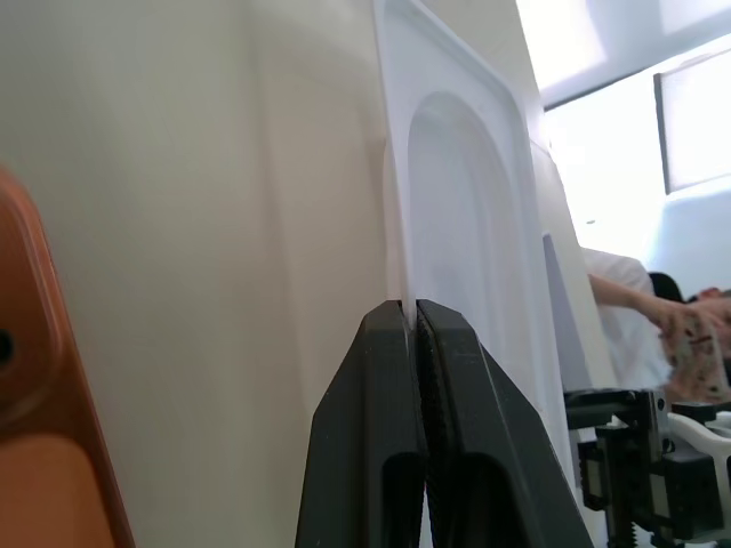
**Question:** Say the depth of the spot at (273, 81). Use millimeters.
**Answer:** 168 mm.

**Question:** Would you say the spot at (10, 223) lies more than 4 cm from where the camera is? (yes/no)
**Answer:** Yes.

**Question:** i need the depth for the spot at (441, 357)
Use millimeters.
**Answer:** 71 mm.

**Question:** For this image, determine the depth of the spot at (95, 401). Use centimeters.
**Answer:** 9.1 cm.

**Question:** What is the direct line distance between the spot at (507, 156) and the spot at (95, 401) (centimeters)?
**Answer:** 18.1 cm.

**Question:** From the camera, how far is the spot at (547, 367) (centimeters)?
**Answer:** 21.4 cm.

